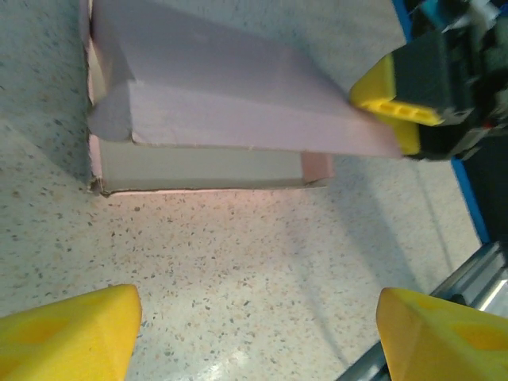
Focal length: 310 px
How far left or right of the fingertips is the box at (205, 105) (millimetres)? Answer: 25 to the left
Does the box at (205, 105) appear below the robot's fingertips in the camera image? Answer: no
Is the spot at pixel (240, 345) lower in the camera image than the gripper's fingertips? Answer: yes
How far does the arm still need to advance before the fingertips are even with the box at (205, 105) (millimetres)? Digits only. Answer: 76
